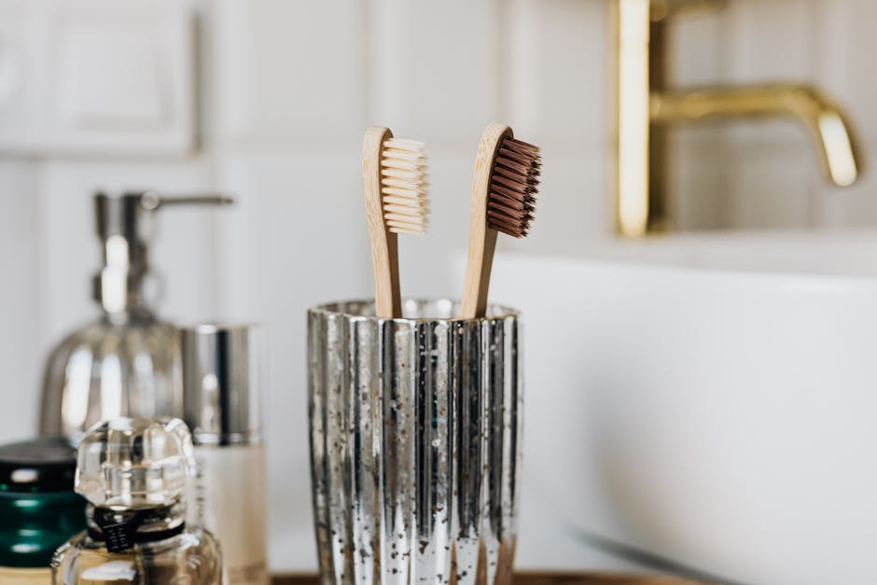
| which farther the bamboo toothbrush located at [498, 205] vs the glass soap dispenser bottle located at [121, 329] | The glass soap dispenser bottle |
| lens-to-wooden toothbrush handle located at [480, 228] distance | 49.7 centimeters |
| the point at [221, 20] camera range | 72.2 centimeters |
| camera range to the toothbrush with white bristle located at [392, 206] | 49.7 centimeters |
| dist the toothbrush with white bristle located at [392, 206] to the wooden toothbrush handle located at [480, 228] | 2.9 centimeters |
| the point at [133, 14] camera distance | 70.6 centimeters |
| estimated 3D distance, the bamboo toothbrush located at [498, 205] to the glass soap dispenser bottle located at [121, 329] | 21.0 centimeters |
